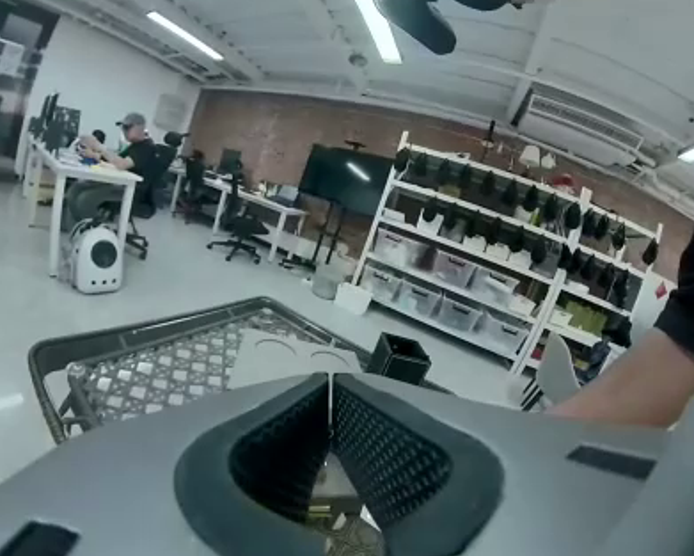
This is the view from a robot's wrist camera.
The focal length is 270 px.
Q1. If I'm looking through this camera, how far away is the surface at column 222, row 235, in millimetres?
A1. 3494 mm.

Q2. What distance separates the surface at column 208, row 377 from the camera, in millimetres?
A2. 425 mm.

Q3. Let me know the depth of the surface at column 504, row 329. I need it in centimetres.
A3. 246.9 cm.

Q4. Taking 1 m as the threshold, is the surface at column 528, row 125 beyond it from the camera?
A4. Yes.

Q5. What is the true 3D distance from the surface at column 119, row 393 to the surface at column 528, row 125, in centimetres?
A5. 364.5 cm.

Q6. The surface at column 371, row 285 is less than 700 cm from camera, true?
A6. Yes.

